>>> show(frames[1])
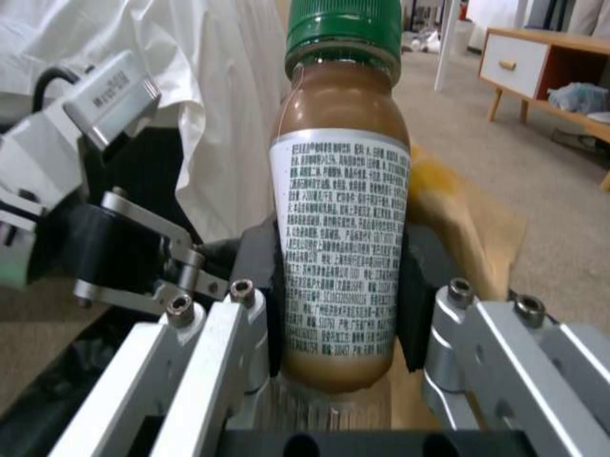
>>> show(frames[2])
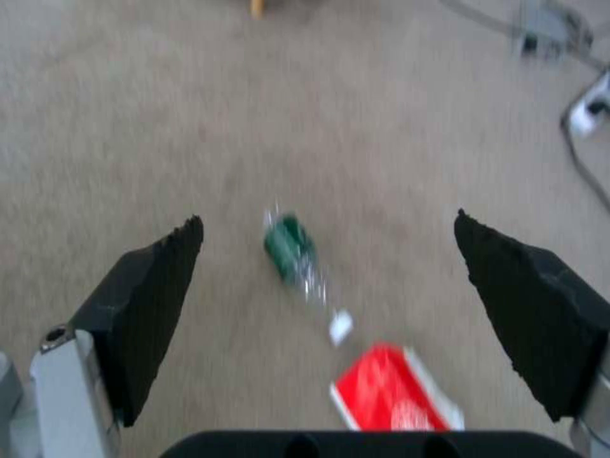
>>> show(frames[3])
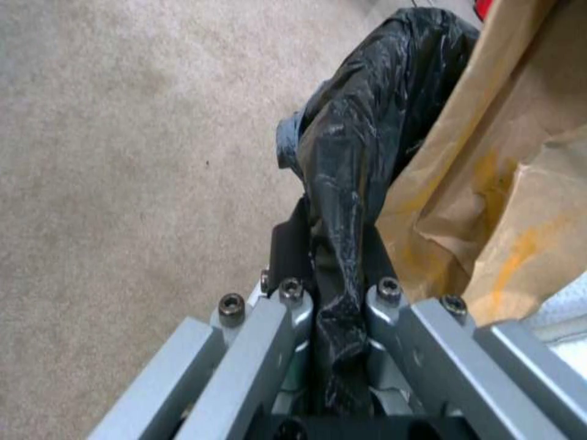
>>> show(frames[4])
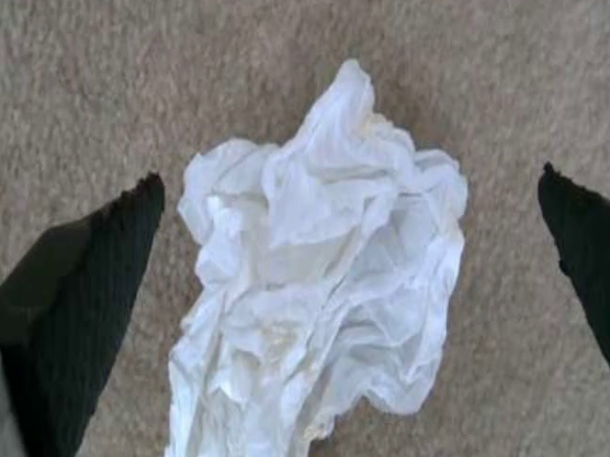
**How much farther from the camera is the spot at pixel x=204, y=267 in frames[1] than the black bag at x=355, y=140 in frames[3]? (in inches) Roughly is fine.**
3 inches

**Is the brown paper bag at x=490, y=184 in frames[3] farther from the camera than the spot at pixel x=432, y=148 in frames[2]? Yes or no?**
no

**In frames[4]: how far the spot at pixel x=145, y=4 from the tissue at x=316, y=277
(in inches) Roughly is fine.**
about 3 inches

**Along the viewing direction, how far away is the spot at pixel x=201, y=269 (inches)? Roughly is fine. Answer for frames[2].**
about 18 inches

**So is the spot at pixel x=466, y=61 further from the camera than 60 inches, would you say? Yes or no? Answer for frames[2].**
no

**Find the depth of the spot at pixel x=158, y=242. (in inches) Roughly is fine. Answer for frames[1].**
about 6 inches

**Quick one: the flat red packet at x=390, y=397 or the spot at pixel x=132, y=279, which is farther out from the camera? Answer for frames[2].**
the flat red packet at x=390, y=397

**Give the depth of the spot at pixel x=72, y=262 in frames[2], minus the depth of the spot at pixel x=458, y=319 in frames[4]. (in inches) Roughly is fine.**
11 inches

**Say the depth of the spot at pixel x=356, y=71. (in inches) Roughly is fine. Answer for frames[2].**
about 31 inches

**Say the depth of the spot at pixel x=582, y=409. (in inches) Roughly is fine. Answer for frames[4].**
about 6 inches

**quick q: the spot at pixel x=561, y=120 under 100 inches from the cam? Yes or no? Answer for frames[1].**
yes

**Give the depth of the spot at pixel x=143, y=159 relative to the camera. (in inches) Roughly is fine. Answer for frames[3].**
about 19 inches

